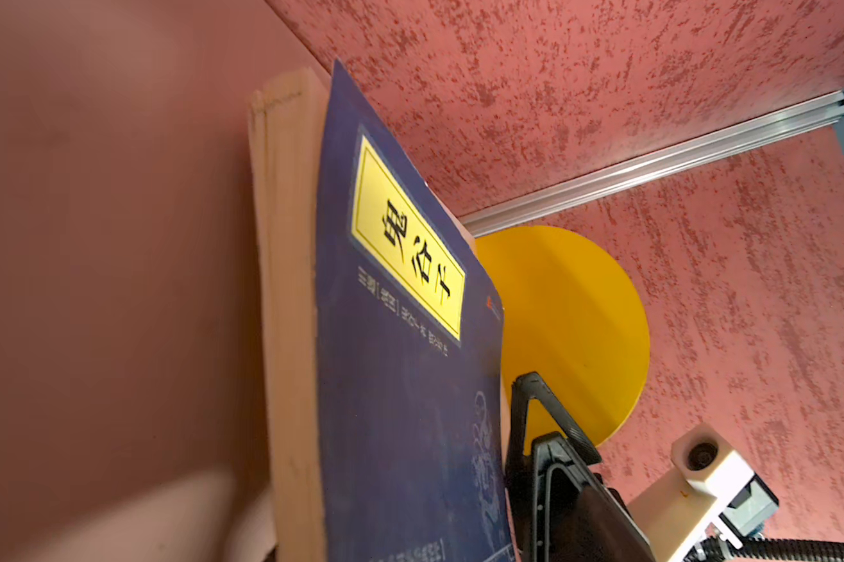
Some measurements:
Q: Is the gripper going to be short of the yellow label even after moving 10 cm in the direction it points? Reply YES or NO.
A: NO
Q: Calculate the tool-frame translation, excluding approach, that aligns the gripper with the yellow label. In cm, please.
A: left by 2.0 cm / up by 3.4 cm
